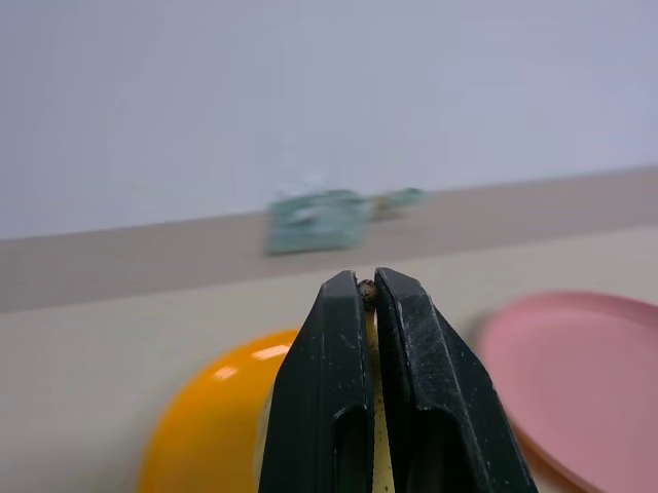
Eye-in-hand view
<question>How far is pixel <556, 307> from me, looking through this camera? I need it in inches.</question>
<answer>13.5 in</answer>
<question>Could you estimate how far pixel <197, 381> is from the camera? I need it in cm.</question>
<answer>27.8 cm</answer>
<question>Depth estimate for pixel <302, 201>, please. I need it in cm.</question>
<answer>57.7 cm</answer>
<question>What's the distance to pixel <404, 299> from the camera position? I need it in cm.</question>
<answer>7.7 cm</answer>
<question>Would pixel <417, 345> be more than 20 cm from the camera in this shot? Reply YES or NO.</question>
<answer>NO</answer>
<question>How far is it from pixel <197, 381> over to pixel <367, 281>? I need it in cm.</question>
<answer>22.4 cm</answer>
